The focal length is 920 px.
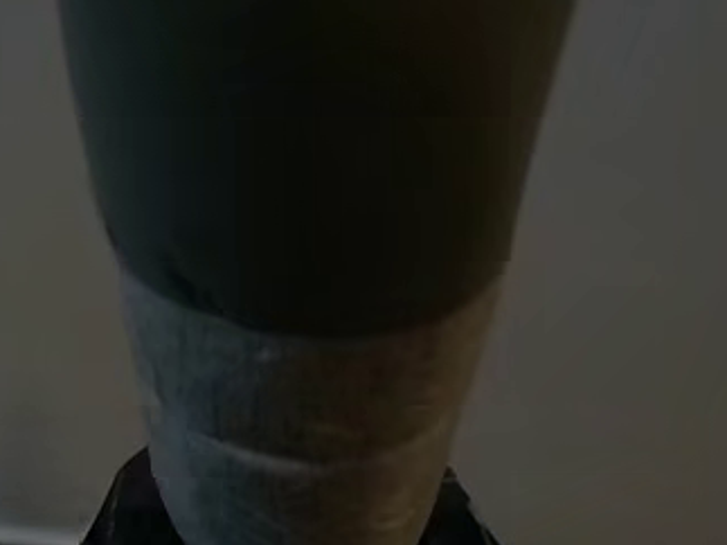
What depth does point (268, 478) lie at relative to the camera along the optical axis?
59 mm

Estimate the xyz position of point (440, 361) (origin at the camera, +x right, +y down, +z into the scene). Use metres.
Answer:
(0.005, 0.006, 0.060)

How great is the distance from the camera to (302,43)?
55 millimetres

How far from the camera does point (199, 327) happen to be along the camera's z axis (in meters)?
0.057

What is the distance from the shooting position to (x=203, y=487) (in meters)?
0.062

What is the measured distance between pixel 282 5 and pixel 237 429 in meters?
0.026

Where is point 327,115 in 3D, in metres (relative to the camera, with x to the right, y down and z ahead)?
(-0.002, -0.009, 0.057)

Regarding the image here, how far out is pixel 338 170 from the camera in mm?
59

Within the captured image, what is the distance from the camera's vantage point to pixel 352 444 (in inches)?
2.29

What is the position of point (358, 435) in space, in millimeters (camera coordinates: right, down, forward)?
(0, 10, 58)

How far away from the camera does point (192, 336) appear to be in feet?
0.186

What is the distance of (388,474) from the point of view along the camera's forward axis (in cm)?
6.1

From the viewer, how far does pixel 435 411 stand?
0.061 metres
